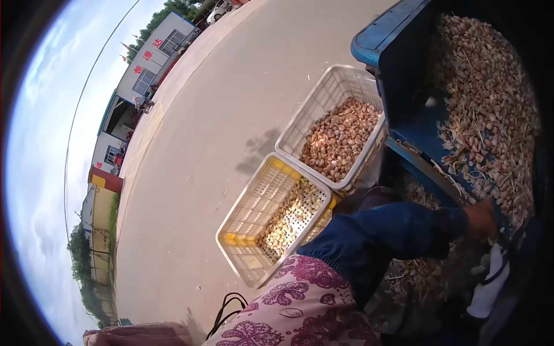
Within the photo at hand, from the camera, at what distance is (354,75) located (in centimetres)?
71.2

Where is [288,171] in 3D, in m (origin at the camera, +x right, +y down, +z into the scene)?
(0.059, -0.028, 0.951)

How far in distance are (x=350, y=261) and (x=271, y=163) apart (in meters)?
0.67

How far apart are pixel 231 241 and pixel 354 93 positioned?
1075 mm

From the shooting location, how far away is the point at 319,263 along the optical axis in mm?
172

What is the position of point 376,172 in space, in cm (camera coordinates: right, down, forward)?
(34.3, -1.5, 54.5)

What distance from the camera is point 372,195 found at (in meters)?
0.33

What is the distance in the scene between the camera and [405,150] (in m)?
0.40

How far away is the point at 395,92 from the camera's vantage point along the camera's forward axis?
14.76 inches

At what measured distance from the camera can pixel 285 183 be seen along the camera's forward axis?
97.4cm

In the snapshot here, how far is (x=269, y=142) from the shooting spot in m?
1.31

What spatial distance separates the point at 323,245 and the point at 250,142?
4.304 feet

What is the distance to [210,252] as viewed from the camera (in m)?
1.33

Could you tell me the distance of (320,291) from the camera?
0.14 m

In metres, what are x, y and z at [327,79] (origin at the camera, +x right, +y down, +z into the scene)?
(0.248, -0.480, 0.755)
